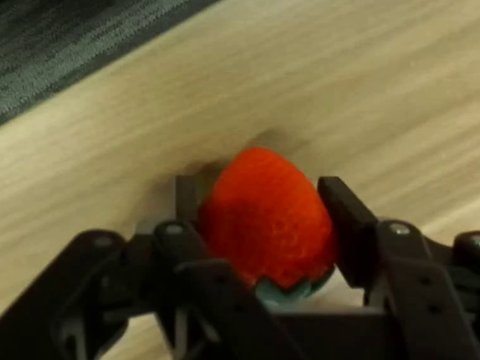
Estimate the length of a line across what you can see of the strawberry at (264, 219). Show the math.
True span ≈ 4.8 cm
Edge pixels: (218, 175), (327, 279)
Apparent span = √((327 - 218)² + (279 - 175)²) = 151 px
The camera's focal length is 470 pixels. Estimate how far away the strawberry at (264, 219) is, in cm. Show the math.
Depth = focal length · true span / apparent span = 470 · 4.8 / 151 = 14.9 cm
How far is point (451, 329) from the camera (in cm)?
8.2
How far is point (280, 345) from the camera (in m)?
0.076
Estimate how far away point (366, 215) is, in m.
0.135
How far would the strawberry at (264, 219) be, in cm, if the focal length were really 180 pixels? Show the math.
Depth = focal length · true span / apparent span = 180 · 4.8 / 151 = 5.7 cm
